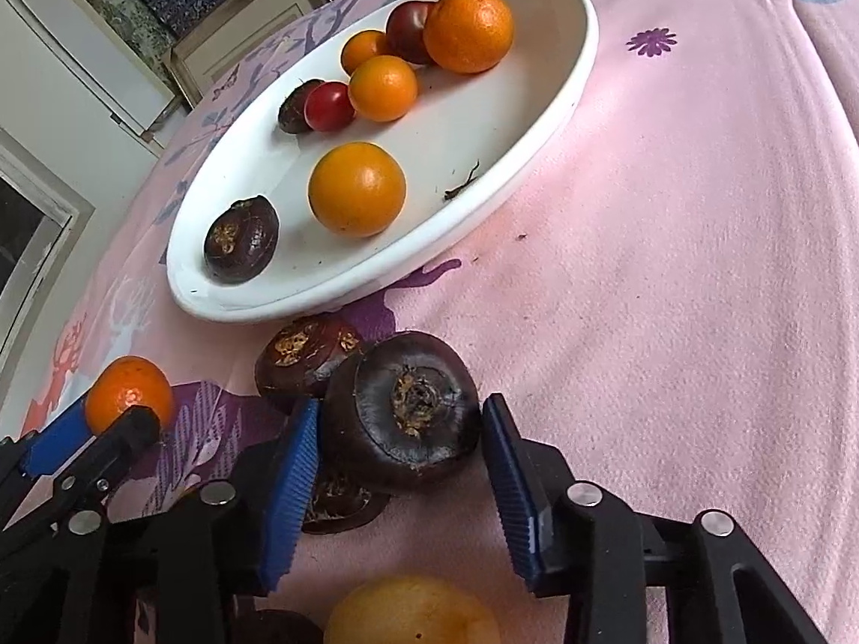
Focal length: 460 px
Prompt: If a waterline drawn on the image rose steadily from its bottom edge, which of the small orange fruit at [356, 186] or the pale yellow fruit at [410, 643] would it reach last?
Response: the small orange fruit

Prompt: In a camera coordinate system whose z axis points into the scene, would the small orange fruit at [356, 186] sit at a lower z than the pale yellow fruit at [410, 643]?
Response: no

